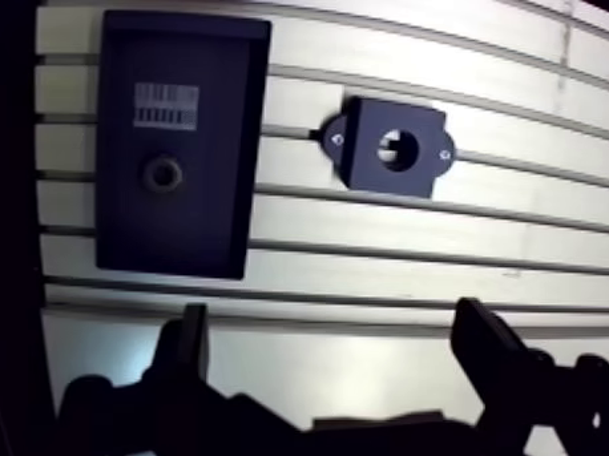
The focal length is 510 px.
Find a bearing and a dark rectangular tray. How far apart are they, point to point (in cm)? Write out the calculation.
Bearing: pixel (164, 173), depth ≈ 40.8 cm
Dark rectangular tray: pixel (176, 233), depth ≈ 43.1 cm
Gap in the image plane ≈ 4.8 cm
Depth gap = 43.1 − 40.8 = 2.3 cm
Straight-line distance = √(gap in the image plane² + depth gap²) = √(4.8² + 2.3²) = 5.3 cm
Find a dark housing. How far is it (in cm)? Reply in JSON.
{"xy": [363, 150], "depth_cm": 39.0}
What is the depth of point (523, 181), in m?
0.430
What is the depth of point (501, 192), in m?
0.433
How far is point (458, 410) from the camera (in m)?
0.525
